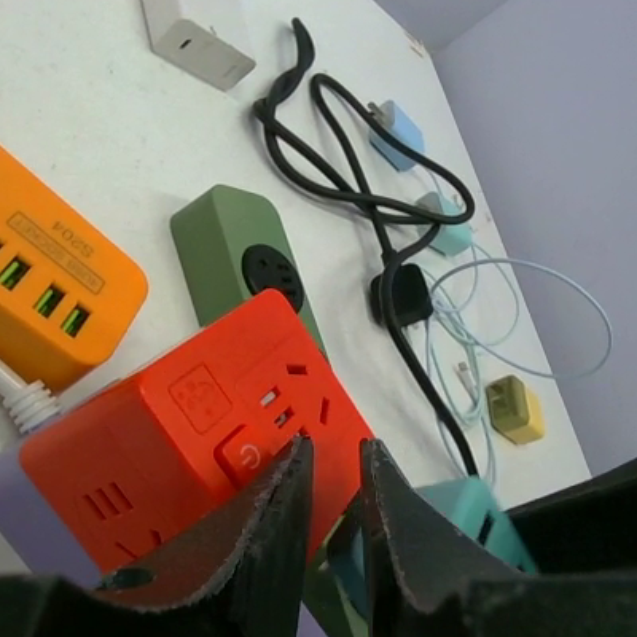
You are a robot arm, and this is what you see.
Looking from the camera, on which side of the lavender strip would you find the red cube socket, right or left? Right.
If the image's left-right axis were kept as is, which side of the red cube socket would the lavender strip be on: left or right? Left.
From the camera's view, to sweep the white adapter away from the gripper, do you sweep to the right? No.
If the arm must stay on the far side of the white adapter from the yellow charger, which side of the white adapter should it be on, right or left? Left.
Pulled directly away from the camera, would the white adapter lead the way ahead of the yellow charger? No.
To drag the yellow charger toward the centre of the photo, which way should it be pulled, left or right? Left.
